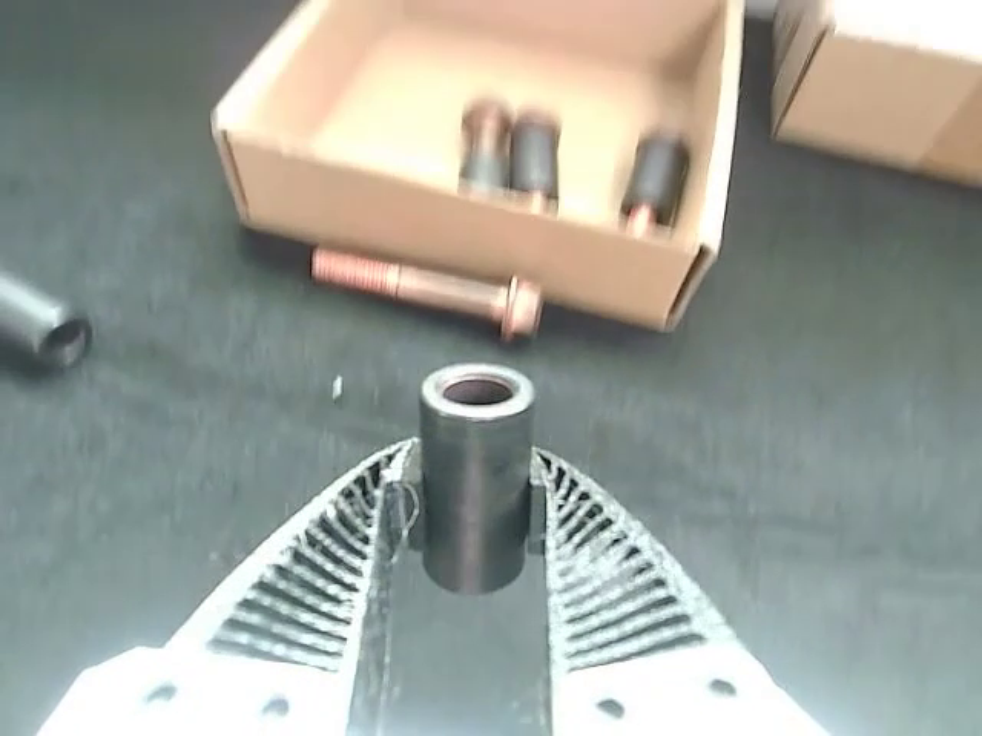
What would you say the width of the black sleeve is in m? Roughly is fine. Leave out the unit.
0.02
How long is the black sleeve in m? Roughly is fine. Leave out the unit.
0.04
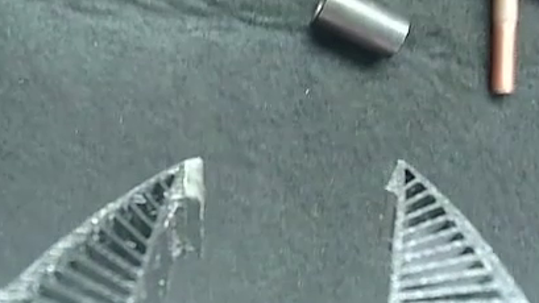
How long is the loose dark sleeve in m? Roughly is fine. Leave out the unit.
0.03
